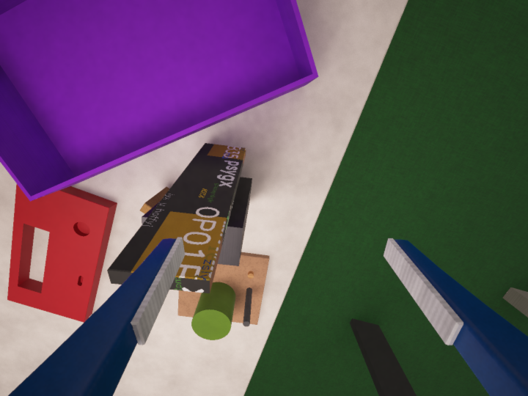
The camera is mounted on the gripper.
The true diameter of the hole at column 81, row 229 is 2.1 cm.
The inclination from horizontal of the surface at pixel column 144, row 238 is 79 degrees.
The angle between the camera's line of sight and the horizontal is 71 degrees.
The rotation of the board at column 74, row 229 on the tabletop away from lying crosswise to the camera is 67 degrees.
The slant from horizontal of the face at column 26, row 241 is 90 degrees.
